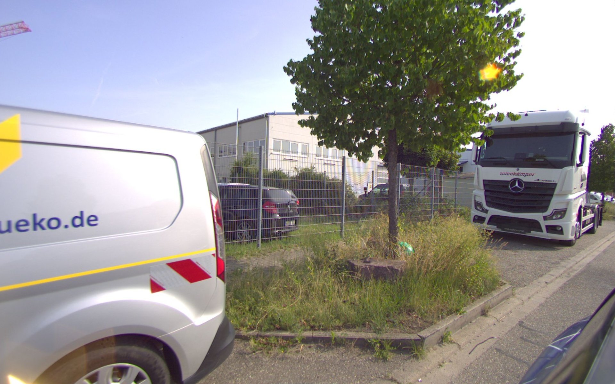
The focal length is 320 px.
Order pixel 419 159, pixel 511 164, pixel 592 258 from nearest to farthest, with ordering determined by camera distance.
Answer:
pixel 592 258, pixel 511 164, pixel 419 159

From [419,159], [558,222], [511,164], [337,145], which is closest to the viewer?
[337,145]

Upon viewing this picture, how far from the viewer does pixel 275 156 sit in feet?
89.5

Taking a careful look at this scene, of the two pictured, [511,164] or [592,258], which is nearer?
[592,258]

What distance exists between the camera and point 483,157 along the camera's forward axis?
9.69 metres

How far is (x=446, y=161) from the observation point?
15572 mm

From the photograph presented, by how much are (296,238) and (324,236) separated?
71 centimetres

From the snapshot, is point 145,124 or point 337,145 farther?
point 337,145

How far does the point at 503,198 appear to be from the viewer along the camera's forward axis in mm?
9100

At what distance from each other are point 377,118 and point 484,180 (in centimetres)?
686

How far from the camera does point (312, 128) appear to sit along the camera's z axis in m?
5.14

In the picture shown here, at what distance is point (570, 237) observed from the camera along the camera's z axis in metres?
8.12

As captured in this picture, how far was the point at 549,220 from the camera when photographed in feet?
27.2

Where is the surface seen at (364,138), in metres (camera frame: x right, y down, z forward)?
(0.97, -0.76, 5.02)

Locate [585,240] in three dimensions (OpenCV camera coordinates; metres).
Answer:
(8.59, 1.54, 9.69)

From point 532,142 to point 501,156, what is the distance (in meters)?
0.81

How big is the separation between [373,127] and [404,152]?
32.1ft

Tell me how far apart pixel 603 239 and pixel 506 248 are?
5.48 metres

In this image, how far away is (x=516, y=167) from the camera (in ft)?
29.1

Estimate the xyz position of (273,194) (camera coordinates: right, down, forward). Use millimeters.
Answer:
(-672, 137, 7191)

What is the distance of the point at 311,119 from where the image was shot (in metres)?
5.17

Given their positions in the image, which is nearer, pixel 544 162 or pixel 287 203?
pixel 287 203

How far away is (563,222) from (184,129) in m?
9.65
